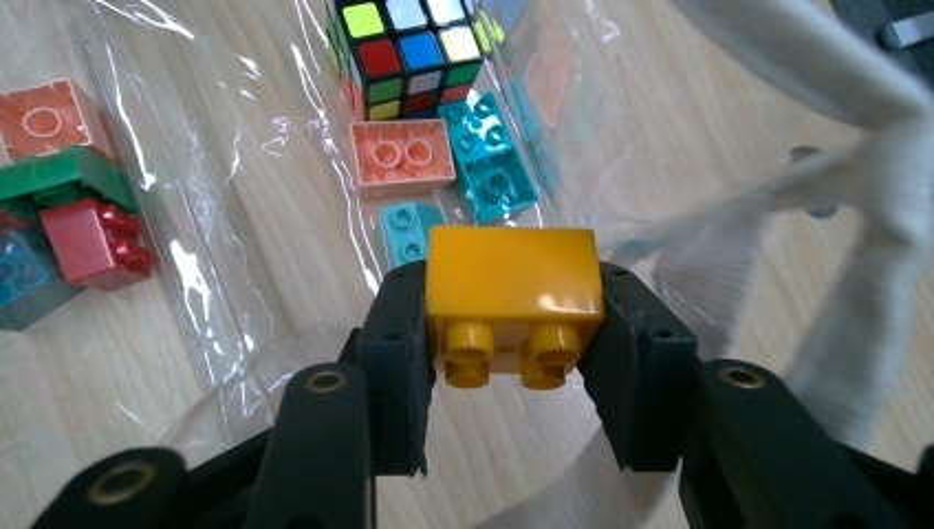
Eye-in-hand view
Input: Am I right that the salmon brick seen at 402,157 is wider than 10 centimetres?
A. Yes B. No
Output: B
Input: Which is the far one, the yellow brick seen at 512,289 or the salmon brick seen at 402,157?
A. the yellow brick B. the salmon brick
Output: B
